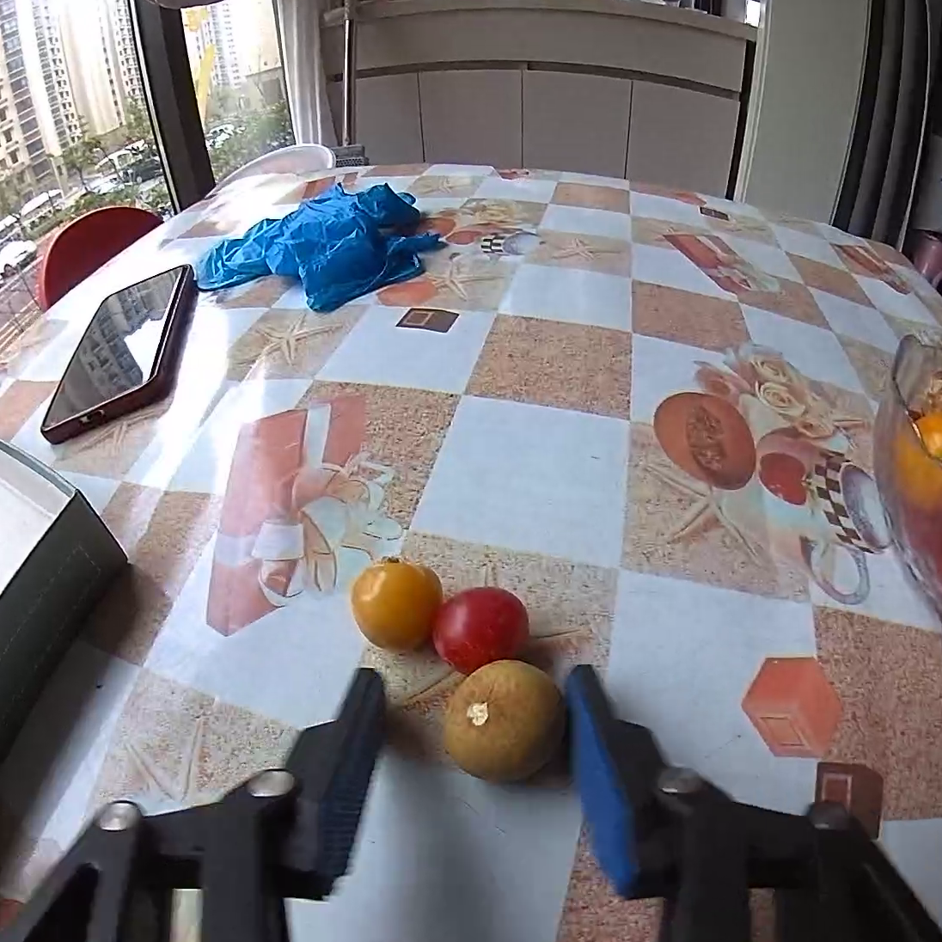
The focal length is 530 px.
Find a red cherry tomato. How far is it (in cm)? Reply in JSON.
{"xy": [482, 624], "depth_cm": 11.9}
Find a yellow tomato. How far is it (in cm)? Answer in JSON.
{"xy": [396, 597], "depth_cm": 12.3}
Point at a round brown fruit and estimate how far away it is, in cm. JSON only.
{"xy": [506, 721], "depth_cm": 10.1}
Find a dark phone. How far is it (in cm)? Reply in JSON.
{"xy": [124, 364], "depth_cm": 21.8}
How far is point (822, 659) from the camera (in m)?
0.127
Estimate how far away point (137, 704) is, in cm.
12.4
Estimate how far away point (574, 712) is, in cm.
11.0
